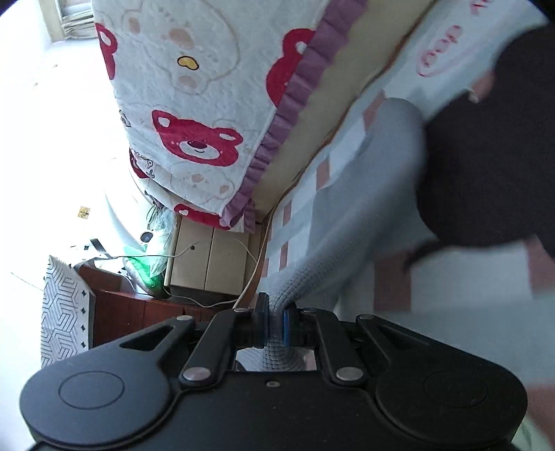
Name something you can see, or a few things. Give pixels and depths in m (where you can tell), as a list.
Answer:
- wooden cabinet (207, 263): 1.072 m
- grey garment (367, 207)

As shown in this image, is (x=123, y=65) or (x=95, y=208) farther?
(x=95, y=208)

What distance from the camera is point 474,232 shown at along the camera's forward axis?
0.173 m

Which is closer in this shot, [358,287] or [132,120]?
[358,287]

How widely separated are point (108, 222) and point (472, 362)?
1593 mm

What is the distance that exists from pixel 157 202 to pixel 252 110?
0.820m

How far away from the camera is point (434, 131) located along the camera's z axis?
22.8cm

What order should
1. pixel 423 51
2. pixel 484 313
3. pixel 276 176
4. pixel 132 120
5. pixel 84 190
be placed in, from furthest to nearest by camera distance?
1. pixel 84 190
2. pixel 276 176
3. pixel 132 120
4. pixel 423 51
5. pixel 484 313

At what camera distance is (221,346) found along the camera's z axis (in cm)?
7.0

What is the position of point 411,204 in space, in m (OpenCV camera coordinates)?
(0.154, -0.040, 0.256)

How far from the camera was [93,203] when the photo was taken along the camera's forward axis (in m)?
1.282

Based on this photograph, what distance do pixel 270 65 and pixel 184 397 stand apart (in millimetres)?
471

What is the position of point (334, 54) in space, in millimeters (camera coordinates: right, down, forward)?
(101, -304, 335)

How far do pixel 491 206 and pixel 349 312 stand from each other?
0.239 meters

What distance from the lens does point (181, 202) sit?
932mm

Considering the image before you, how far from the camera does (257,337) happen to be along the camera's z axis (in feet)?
0.310

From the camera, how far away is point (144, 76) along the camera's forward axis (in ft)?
1.355

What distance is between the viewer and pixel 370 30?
0.275 meters
